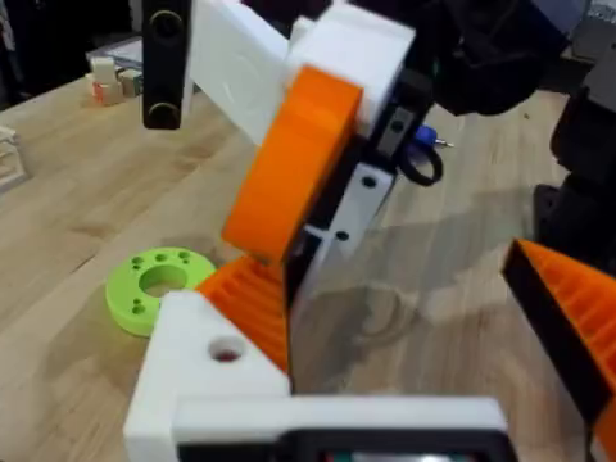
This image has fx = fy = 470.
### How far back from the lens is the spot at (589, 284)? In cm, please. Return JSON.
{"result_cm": 14.5}

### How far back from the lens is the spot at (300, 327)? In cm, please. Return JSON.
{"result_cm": 36.8}

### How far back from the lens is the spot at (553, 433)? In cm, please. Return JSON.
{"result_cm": 31.6}

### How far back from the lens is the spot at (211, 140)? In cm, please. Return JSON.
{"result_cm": 61.0}

